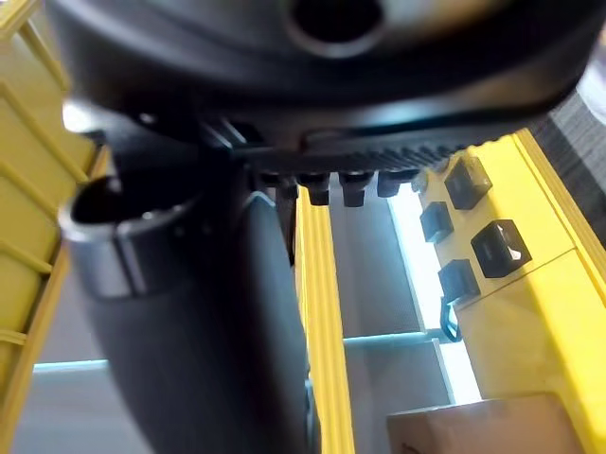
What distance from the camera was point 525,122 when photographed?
61 millimetres

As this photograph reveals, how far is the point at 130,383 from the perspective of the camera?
5.8 cm

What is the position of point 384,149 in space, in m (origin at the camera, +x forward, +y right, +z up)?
(0.066, 0.017, 0.019)

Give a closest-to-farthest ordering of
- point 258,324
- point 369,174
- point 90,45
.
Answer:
point 90,45
point 258,324
point 369,174

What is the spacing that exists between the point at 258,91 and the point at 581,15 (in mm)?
57

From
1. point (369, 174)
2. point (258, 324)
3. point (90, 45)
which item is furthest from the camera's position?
point (369, 174)

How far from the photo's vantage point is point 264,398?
0.07 m

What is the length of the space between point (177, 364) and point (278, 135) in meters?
0.05

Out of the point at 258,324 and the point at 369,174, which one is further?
the point at 369,174

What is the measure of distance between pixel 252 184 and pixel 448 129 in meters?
0.04

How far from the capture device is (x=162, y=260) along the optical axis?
49mm

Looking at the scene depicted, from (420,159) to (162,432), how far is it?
86 mm

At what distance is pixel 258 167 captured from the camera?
67 millimetres

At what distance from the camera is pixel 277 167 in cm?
7.0

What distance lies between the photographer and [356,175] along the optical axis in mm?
116

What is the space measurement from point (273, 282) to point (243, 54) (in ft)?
0.16

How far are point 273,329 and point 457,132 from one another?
6.2 centimetres

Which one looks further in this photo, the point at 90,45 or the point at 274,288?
the point at 274,288

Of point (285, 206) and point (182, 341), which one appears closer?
point (182, 341)

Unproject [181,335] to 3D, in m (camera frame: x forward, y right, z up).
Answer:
(0.054, -0.024, -0.019)

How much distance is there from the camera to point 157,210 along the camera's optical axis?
5.1 cm

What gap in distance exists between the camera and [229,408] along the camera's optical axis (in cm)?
6.3

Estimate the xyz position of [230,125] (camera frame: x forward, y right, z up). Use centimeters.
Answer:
(5.4, -1.5, 2.0)
